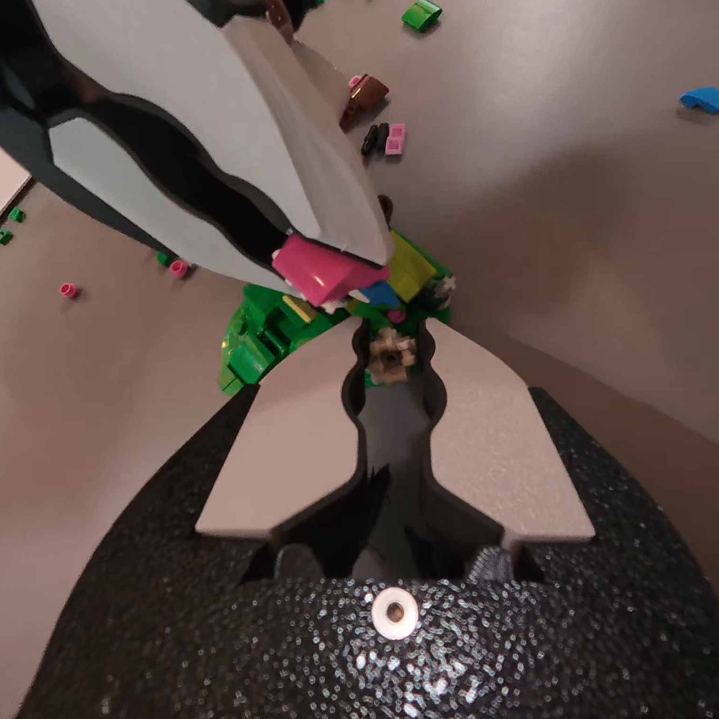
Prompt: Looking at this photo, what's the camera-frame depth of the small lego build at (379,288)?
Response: 11.1 centimetres

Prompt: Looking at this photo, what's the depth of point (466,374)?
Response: 9.7 centimetres

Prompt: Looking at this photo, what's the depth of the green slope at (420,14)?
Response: 20.2 centimetres

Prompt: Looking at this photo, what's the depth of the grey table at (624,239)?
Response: 13.9 centimetres

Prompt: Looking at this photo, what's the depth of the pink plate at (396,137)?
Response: 18.1 centimetres

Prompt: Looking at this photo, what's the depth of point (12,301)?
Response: 22.5 centimetres

